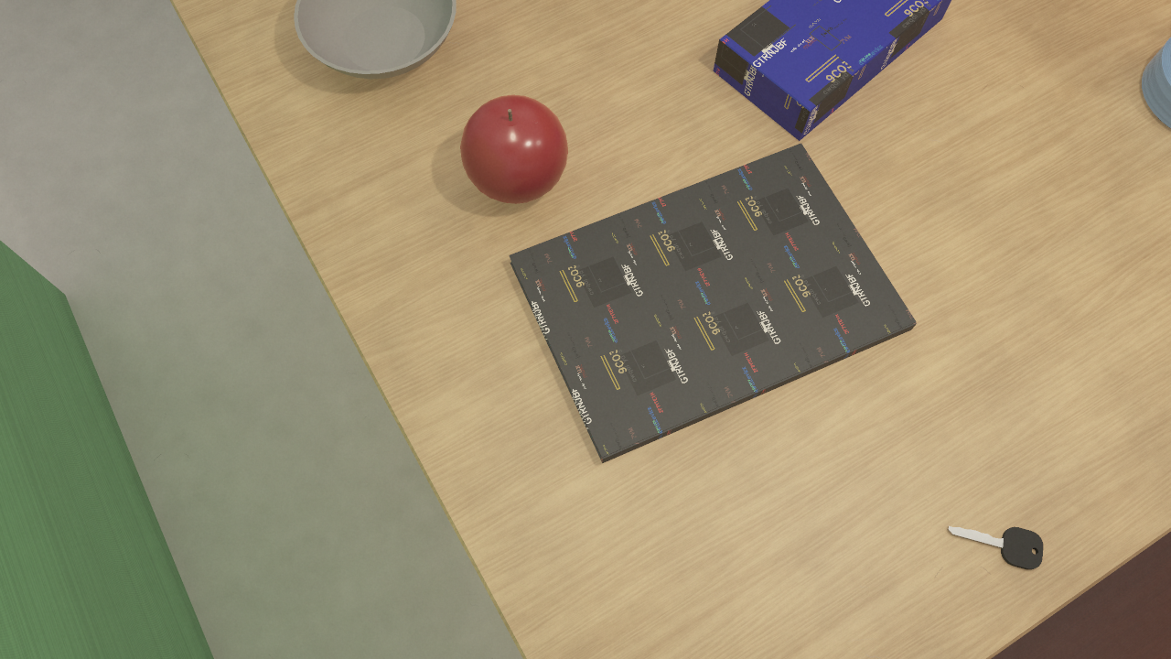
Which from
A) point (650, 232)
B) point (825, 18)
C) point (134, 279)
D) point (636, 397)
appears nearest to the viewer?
point (636, 397)

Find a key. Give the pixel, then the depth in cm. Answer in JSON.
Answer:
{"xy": [1009, 545], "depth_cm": 56.8}

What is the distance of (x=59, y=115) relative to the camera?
146.4cm

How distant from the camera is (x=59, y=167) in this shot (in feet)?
4.676

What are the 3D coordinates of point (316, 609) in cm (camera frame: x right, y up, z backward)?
(-34.2, -35.5, -115.9)

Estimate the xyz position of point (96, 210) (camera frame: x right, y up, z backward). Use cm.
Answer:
(-74.6, 18.1, -139.3)

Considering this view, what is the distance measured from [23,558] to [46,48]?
1057mm

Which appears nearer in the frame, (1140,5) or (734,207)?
(734,207)

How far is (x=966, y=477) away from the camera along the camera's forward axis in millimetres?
589

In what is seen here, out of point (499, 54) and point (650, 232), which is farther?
point (499, 54)

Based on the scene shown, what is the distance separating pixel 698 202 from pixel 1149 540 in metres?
0.363

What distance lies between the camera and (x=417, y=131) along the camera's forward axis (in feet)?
2.285

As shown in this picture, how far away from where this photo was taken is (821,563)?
567 mm

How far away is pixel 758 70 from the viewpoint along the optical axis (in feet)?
2.211

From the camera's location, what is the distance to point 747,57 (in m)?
0.678

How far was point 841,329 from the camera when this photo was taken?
618mm

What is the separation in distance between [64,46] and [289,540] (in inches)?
37.29

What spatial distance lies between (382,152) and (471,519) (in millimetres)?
289
